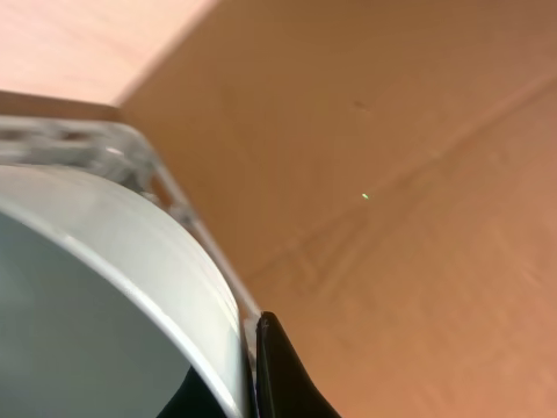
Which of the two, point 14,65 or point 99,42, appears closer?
point 14,65

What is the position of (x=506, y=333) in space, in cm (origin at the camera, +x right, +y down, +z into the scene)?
(32.7, 17.9, 56.4)

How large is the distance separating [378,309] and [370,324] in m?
0.030

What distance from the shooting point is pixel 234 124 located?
2.112 feet

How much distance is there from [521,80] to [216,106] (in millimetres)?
447

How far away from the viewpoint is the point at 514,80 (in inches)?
20.29

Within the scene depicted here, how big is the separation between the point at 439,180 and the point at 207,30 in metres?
0.446

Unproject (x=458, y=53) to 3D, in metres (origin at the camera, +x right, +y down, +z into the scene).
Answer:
(0.246, -0.212, 0.529)

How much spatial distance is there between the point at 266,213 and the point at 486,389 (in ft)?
1.404

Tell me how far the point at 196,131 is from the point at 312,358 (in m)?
0.448

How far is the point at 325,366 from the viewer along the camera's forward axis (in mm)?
657

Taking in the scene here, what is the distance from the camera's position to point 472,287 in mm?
567

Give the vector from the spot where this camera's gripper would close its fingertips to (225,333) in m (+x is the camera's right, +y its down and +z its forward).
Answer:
(-0.004, -0.007, -0.013)

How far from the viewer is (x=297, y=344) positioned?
66.7 cm

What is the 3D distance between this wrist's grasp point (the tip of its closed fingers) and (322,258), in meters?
0.546

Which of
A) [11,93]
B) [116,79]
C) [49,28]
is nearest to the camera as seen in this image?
[49,28]

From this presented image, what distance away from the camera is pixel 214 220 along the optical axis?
2.235ft

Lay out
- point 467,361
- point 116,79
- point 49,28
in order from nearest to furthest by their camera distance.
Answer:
point 49,28, point 467,361, point 116,79

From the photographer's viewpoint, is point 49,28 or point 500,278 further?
point 500,278

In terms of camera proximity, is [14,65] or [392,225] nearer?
[14,65]

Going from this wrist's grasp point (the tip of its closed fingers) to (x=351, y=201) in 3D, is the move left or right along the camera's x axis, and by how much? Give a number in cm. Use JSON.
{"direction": "right", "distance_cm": 12.0}

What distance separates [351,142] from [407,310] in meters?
0.276

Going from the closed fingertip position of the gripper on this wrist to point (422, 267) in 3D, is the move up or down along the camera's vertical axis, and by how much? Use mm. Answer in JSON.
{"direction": "down", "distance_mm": 54}

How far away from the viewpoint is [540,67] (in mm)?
505

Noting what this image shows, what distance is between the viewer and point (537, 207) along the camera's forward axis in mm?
528

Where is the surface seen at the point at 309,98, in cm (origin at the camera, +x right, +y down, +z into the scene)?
(4.8, -17.5, 59.9)

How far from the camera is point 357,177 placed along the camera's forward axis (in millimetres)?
595
